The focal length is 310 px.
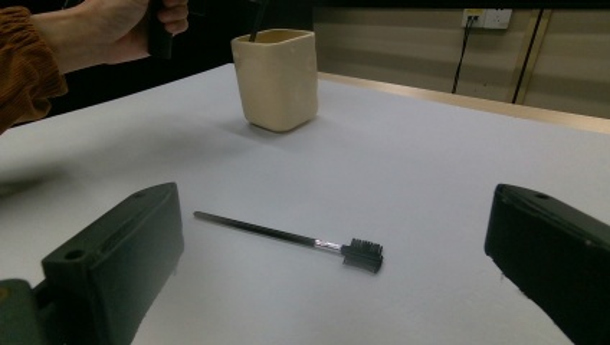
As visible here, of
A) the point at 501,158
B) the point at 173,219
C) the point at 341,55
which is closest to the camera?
the point at 173,219

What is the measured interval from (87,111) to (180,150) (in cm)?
27.2

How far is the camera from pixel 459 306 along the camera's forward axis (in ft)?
0.605

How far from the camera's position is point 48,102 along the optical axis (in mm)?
305

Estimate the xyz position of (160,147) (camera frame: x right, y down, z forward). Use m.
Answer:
(-0.180, -0.032, 0.391)

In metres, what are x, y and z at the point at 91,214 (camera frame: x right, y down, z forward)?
(-0.196, 0.039, 0.286)

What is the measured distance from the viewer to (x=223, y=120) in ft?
1.476

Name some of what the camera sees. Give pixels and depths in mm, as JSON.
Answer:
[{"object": "eyebrow brush", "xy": [288, 237], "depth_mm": 242}]

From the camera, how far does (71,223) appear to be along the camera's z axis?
27.7 centimetres

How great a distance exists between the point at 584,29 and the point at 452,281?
1361mm

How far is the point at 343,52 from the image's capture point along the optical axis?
5.444ft

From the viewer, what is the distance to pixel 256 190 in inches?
11.81

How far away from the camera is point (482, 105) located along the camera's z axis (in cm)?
47.0

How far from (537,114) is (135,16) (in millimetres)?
511

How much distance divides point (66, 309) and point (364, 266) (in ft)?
0.607

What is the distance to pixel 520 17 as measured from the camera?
115.8 centimetres

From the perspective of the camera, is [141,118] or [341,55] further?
[341,55]

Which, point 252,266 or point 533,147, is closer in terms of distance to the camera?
point 252,266
